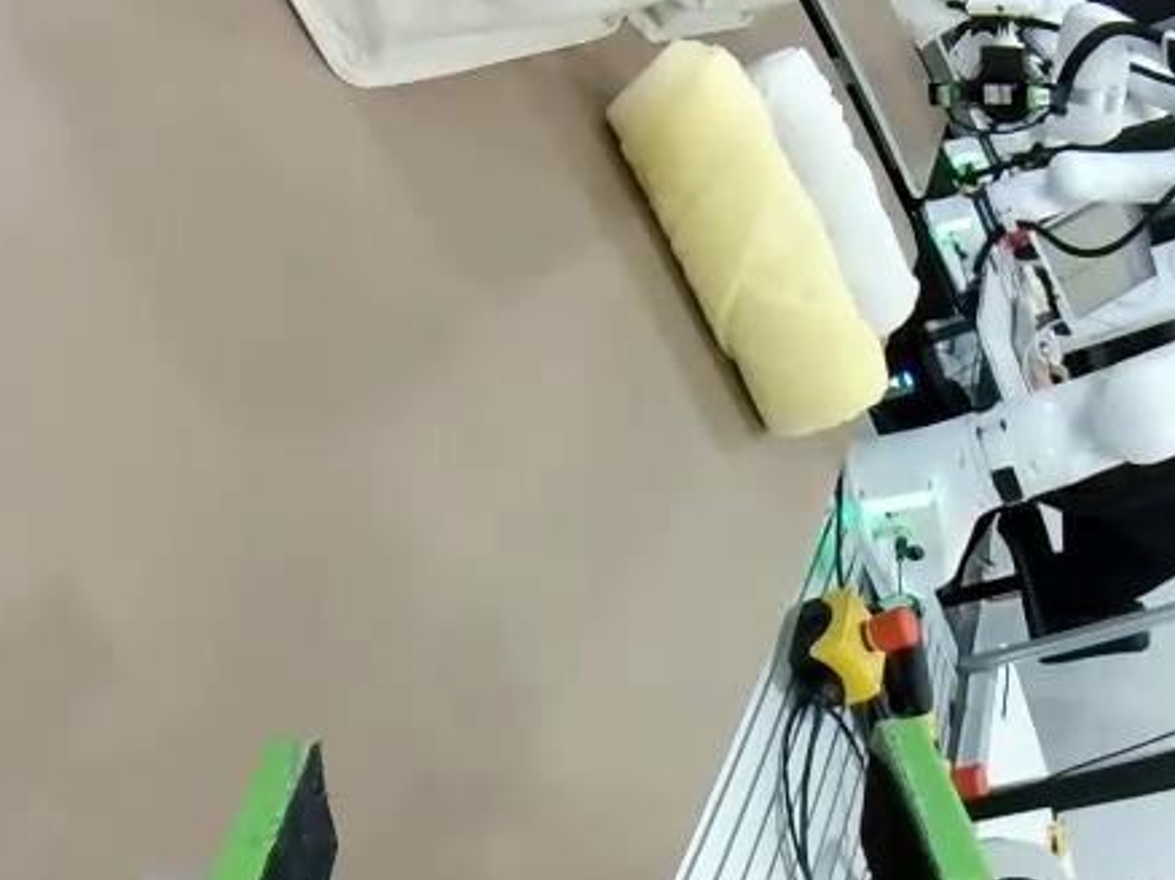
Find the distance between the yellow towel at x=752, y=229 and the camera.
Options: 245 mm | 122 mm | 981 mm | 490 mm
490 mm
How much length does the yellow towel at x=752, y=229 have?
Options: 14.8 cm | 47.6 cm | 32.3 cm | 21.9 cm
21.9 cm
